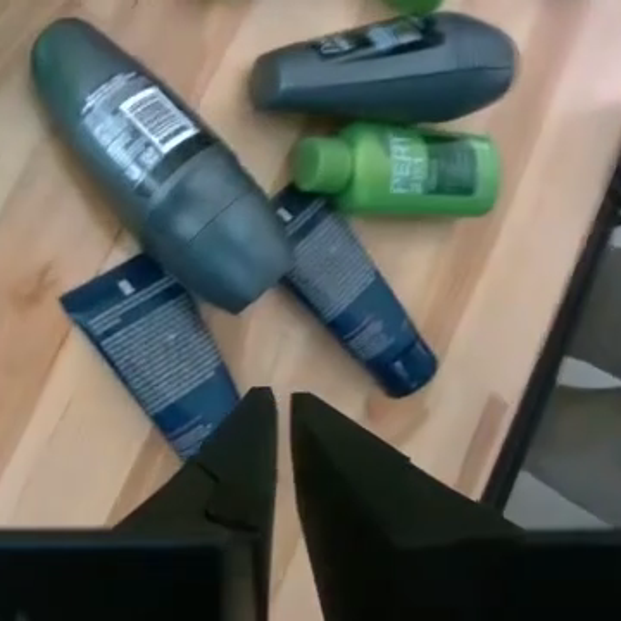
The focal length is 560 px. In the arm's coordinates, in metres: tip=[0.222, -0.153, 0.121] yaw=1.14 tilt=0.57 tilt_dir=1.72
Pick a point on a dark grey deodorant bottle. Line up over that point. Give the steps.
Dark grey deodorant bottle: pixel (187, 199)
Going straight down, the gripper lands at: (124, 357)
Gap right in the picture ~ 0.012 m
Gap up in the picture ~ 0.053 m
Picture right, in the arm's axes = (cos(yaw), sin(yaw)) = (cos(1.14), sin(1.14)) = (0.418, 0.909)
Picture up, in the arm's axes = (-sin(yaw), cos(yaw)) = (-0.909, 0.418)
Move = gap right * picture right + gap up * picture up = 0.012 * (0.418, 0.909) + 0.053 * (-0.909, 0.418) = (-0.043, 0.033) m
New position = tip + move = (0.222, -0.153) + (-0.043, 0.033) = (0.179, -0.120) m
Length of the move = sqrt((-0.043)**2 + 0.033**2) = 0.054 m
Lined up before moving (within 0.02 m)? 0.054 >= 0.02, so no
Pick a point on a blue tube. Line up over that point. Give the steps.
Blue tube: pixel (337, 283)
Going straight down, the gripper lands at: (124, 357)
Gap right in the picture ~ 0.088 m
Gap up in the picture ~ 0.027 m
Picture right, in the arm's axes = (cos(yaw), sin(yaw)) = (cos(1.14), sin(1.14)) = (0.418, 0.909)
Picture up, in the arm's axes = (-sin(yaw), cos(yaw)) = (-0.909, 0.418)
Move = gap right * picture right + gap up * picture up = 0.088 * (0.418, 0.909) + 0.027 * (-0.909, 0.418) = (0.012, 0.091) m
New position = tip + move = (0.222, -0.153) + (0.012, 0.091) = (0.234, -0.062) m
Length of the move = sqrt(0.012**2 + 0.091**2) = 0.092 m
Lined up before moving (within 0.02 m)? 0.092 >= 0.02, so no
